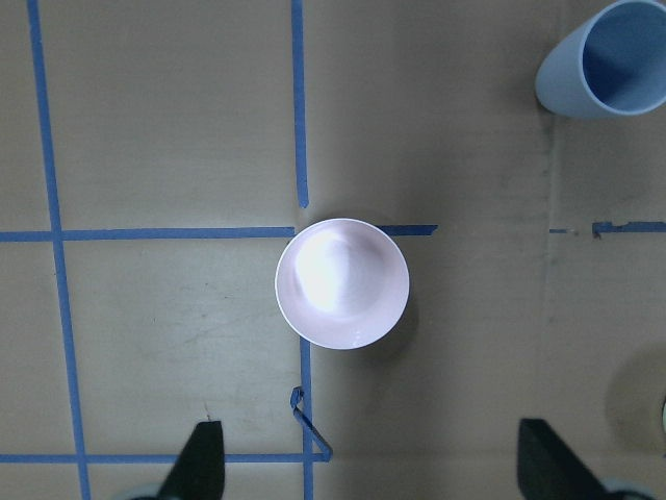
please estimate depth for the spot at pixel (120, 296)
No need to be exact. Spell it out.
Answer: Forty-eight centimetres.
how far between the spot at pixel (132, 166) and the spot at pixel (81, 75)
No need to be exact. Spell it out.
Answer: Nine centimetres.
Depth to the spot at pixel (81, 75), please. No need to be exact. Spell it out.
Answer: Forty-four centimetres.
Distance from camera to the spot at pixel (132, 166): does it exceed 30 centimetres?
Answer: Yes.
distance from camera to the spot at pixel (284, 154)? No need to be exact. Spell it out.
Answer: Forty-five centimetres.
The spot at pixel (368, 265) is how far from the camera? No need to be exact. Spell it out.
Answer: Forty-seven centimetres.
